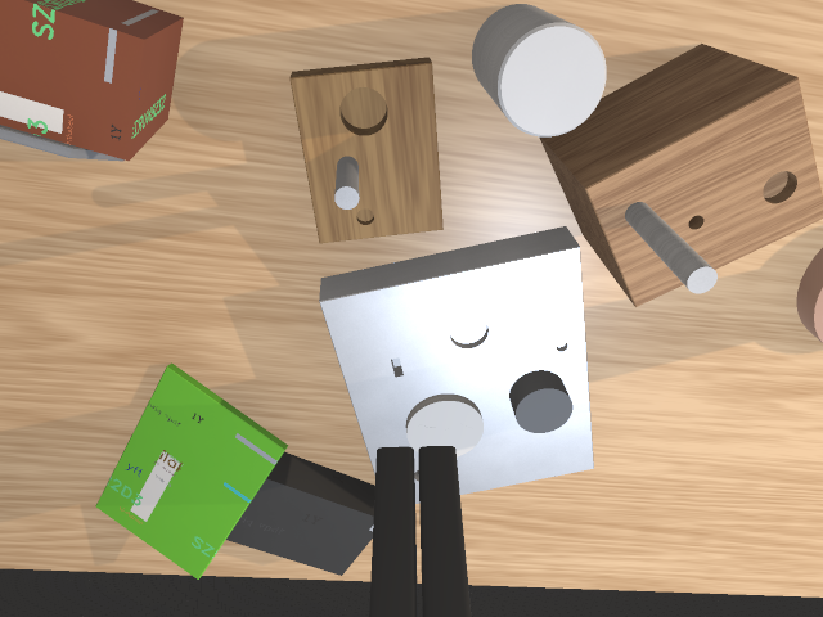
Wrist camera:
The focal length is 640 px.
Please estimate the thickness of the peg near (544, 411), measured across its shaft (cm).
3 cm
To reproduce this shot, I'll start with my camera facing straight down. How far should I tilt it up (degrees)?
31°
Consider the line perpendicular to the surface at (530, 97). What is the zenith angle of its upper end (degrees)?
0°
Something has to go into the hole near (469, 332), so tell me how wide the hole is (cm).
2 cm
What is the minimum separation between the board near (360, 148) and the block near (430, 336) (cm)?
2 cm
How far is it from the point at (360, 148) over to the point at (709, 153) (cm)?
15 cm
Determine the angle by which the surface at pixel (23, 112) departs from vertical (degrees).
90°
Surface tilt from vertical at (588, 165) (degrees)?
0°
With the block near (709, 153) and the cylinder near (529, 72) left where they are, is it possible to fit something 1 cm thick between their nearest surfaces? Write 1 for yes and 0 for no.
1
